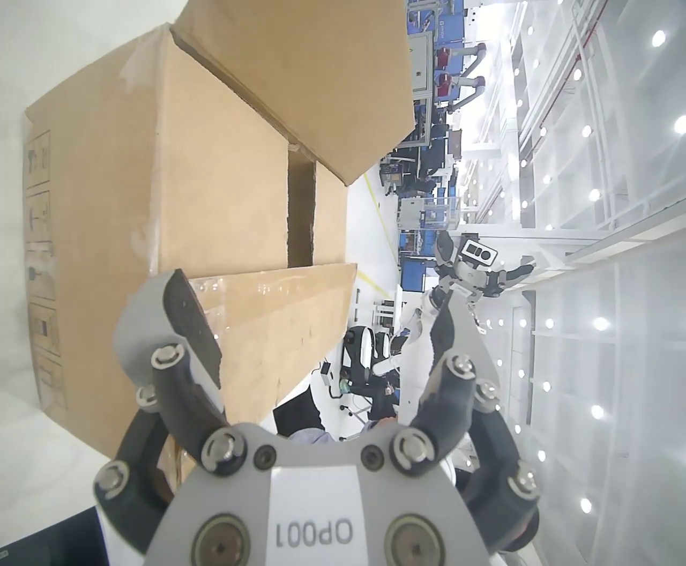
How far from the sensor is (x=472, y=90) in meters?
4.11

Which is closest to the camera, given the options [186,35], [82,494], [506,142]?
[186,35]

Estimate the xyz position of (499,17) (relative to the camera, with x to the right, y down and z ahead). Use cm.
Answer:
(372.1, -557.1, 487.7)

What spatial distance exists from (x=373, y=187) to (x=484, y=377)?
4.73 metres

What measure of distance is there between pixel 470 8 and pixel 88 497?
7.63 metres

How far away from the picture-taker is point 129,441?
0.07m

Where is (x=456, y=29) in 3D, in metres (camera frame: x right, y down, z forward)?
(2.284, -4.348, 4.124)

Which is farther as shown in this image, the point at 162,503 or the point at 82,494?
the point at 82,494

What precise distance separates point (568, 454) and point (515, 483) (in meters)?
6.67

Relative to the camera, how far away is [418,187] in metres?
5.28

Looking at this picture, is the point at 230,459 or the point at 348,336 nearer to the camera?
the point at 230,459

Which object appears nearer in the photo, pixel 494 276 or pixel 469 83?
pixel 494 276

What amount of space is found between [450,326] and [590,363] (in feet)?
19.54

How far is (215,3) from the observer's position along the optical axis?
99mm

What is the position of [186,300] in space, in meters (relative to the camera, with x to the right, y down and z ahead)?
(-0.054, 0.008, 0.098)

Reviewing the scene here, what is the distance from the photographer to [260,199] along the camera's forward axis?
0.17 m

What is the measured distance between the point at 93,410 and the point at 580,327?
6.35 meters

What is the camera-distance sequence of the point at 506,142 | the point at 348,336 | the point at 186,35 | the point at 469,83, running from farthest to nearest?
the point at 506,142 > the point at 469,83 > the point at 348,336 > the point at 186,35

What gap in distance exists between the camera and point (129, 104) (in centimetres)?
10.4

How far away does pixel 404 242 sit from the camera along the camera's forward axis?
292.48 inches

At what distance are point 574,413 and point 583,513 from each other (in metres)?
1.62

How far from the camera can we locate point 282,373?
21.8 cm

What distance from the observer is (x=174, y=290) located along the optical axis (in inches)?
3.75
